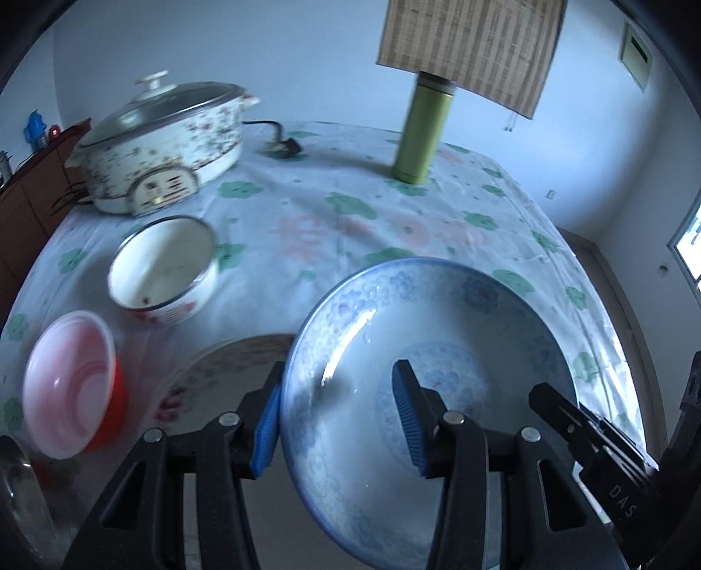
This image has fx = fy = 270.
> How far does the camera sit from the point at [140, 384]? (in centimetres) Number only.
16.0
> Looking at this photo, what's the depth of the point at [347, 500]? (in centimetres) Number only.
9.5
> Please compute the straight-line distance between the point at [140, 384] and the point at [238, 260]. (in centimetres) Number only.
14.8
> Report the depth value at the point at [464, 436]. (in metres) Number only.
0.067
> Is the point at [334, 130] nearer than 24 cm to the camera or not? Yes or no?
No.
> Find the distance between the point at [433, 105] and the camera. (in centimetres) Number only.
28.7
